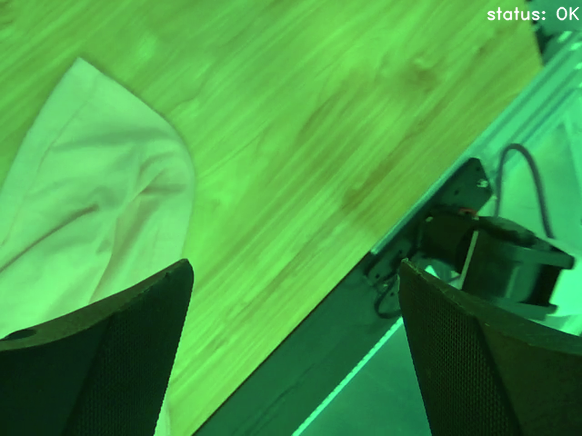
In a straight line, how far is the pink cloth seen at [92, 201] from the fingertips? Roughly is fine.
0.20 meters
